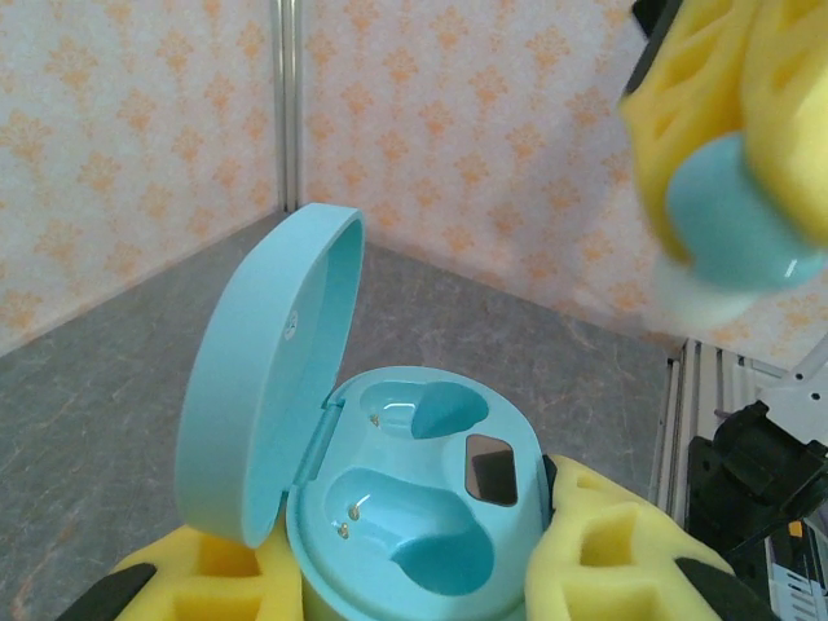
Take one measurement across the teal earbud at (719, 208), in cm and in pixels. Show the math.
True span ≈ 1.9 cm
Edges: (685, 161), (778, 290)
Apparent span = √((778 − 685)² + (290 − 161)²) = 159 px
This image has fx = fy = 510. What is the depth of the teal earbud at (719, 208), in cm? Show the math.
Depth = focal length × true span ÷ apparent span = 510 × 1.9 ÷ 159 = 6.1 cm
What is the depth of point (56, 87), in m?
0.551
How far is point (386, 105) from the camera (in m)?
0.807
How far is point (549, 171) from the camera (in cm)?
74.2
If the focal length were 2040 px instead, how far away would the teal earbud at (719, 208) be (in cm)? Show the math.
Depth = focal length × true span ÷ apparent span = 2040 × 1.9 ÷ 159 = 24.4 cm
